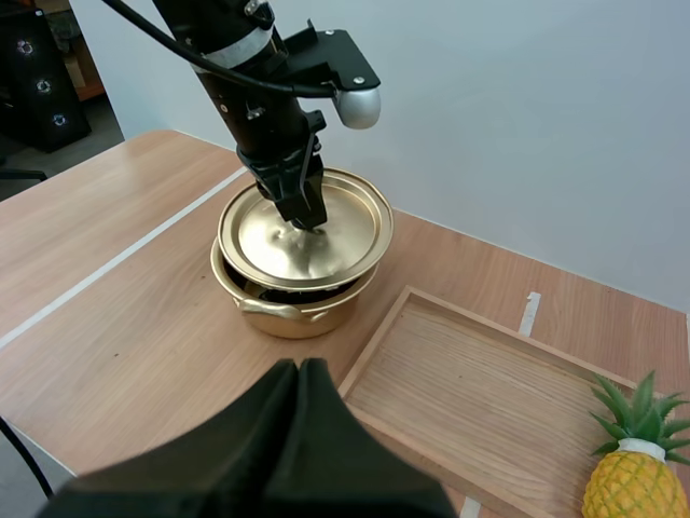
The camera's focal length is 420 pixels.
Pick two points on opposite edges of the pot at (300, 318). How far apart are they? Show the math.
Physical span ≈ 13.1 cm
Edges: (220, 283), (355, 306)
Apparent span = sqrt((355 - 220)^2 + (306 - 283)^2) = 137 px
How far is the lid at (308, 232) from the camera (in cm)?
39.8
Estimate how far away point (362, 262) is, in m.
0.374
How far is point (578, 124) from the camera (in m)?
0.407
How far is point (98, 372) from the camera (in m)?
0.385
